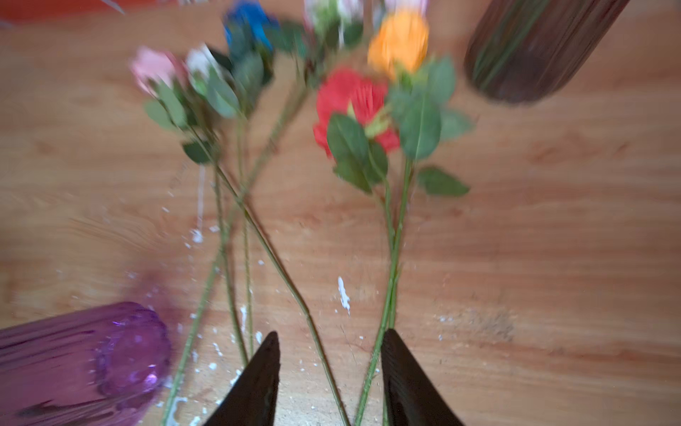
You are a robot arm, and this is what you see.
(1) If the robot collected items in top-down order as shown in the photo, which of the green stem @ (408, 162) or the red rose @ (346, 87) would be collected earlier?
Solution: The red rose
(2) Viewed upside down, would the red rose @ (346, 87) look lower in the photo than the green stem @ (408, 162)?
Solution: Yes
